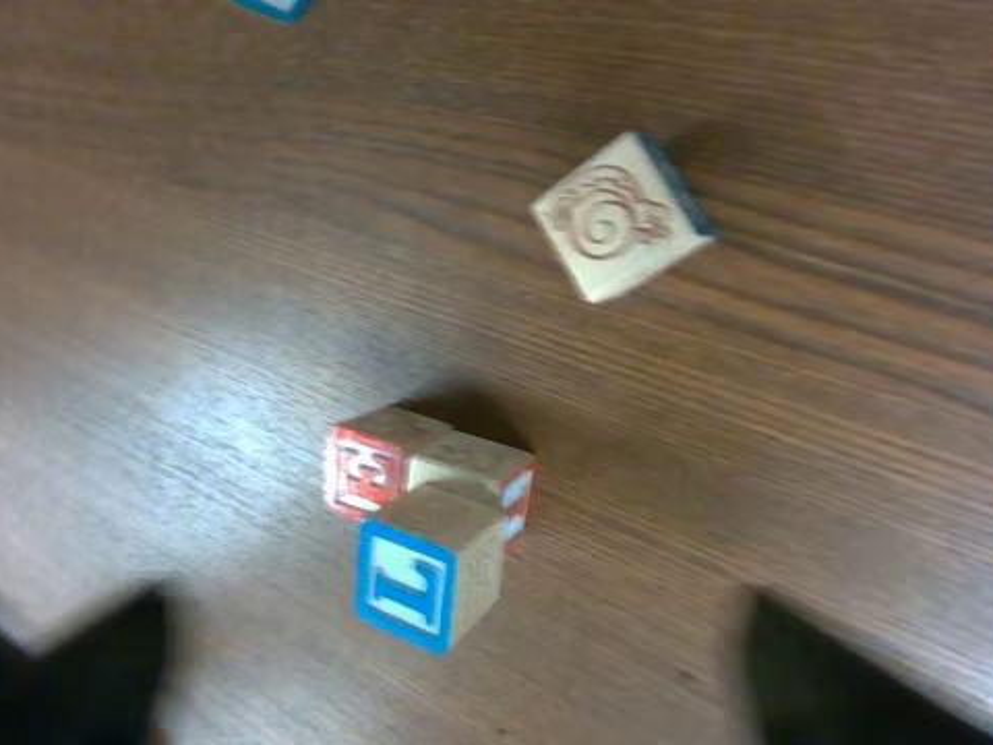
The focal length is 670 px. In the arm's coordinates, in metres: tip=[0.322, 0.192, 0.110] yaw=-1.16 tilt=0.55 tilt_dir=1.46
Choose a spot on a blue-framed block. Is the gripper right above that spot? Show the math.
Blue-framed block: pixel (406, 565)
Where the gripper would land: (644, 429)
Error right in the picture ≈ -0.046 m
Error up in the picture ≈ -0.029 m
Picture right, in the arm's axes = (cos(yaw), sin(yaw)) = (cos(-1.16), sin(-1.16)) = (0.399, -0.917)
Picture up, in the arm's axes = (-sin(yaw), cos(yaw)) = (0.917, 0.399)
Move = error right × picture right + error up × picture up = -0.046 × (0.399, -0.917) + (-0.029) × (0.917, 0.399) = (-0.045, 0.031) m
Target = tip + move = (0.322, 0.192) + (-0.045, 0.031) = (0.277, 0.223) m
Length of the move = √((-0.045)² + 0.031²) = 0.055 m
Lined up (within 0.02 m)? 0.055 ≥ 0.02, so no
